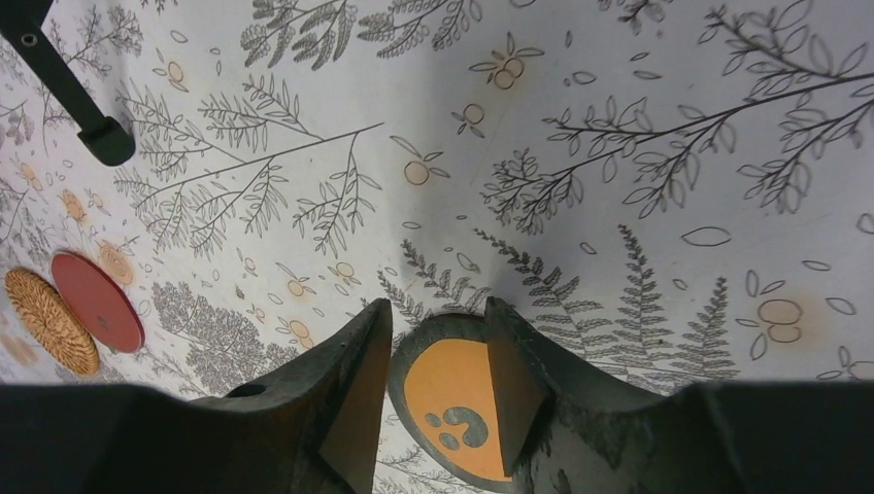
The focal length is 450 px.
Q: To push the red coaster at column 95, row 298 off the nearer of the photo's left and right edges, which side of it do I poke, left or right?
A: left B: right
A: B: right
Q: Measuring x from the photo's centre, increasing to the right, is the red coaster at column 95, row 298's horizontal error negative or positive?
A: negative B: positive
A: A: negative
